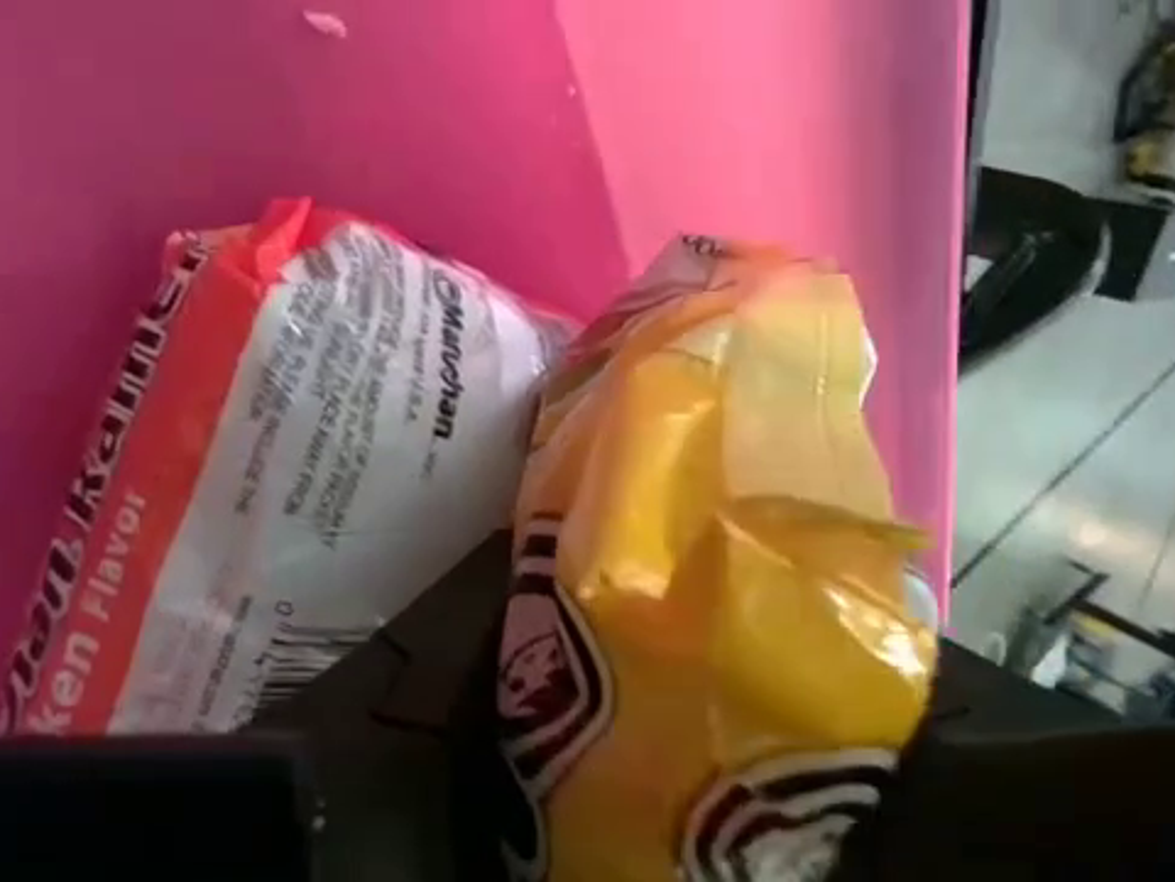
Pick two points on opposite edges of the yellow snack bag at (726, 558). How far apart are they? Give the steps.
Real size ≈ 3.5 cm
Opposite edges: (512, 558), (914, 558)
Size in the image = 914 − 512 = 402 px
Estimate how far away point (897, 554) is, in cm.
6.3
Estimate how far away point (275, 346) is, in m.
0.088
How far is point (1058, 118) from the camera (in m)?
2.158
